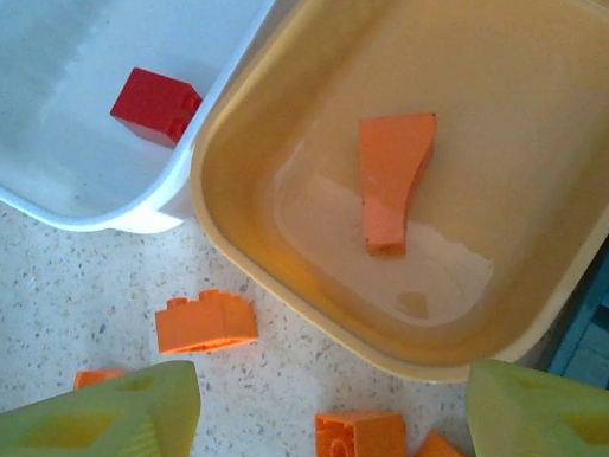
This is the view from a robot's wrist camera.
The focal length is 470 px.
The estimated depth of the orange sloped brick at [395, 176] from the camera is 9 in.
Comparing how far the white tub at [100, 6] and the orange tub at [537, 89] are from the camera, the nearer is the orange tub.
In this image, the depth of point [582, 129] is roughly 9 in.
Relative to the camera, point [337, 441] sits at a depth of 8 in.
The z-distance from the camera to point [415, 251] is 9 in.
The image puts point [158, 163] at a depth of 11 in.
Measured in 3D, the distance from the orange sloped brick at [395, 176] to the white tub at [100, 6] is 9 in.
Measured from the camera, point [479, 182] is 9 in away.
